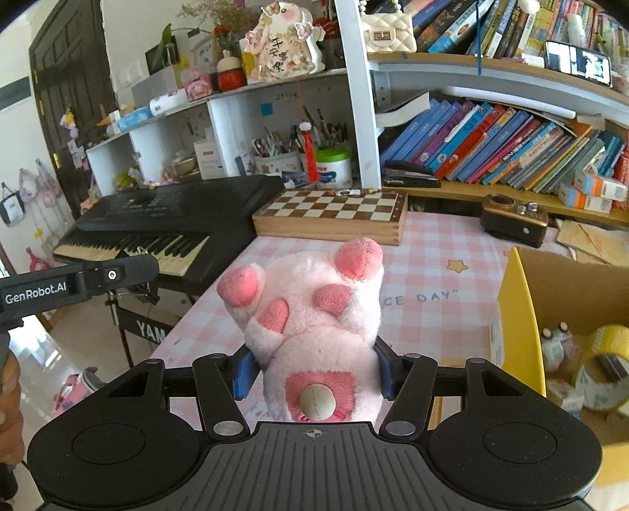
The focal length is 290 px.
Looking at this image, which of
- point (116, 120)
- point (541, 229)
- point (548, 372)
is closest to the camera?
point (548, 372)

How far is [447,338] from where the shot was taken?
1.056 feet

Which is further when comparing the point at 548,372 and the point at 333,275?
the point at 548,372

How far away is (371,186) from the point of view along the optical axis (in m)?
0.600

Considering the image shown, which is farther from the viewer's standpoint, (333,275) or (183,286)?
(183,286)

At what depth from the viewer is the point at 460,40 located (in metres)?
0.411

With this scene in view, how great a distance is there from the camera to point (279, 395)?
104mm

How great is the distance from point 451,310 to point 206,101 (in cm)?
75.8

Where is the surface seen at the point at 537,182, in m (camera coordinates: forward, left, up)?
(0.515, -0.511, 0.206)

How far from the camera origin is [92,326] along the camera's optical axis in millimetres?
1571

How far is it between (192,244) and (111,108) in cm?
118.2

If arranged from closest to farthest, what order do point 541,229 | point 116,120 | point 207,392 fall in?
point 207,392 → point 541,229 → point 116,120

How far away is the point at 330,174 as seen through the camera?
0.680 m

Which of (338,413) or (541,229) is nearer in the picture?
(338,413)

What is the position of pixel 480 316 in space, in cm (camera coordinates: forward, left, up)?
(33.8, -21.3, -5.8)

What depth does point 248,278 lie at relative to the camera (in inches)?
4.88

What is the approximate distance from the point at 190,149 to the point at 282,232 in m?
0.687

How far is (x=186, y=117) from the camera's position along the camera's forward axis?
0.966 meters

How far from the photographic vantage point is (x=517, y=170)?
20.62 inches

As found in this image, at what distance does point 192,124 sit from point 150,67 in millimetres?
354

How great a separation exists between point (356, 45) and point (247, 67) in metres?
0.283

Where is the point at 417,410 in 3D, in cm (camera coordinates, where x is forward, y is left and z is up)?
(6.2, -2.4, -3.3)

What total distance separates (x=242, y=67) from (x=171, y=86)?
46.0cm
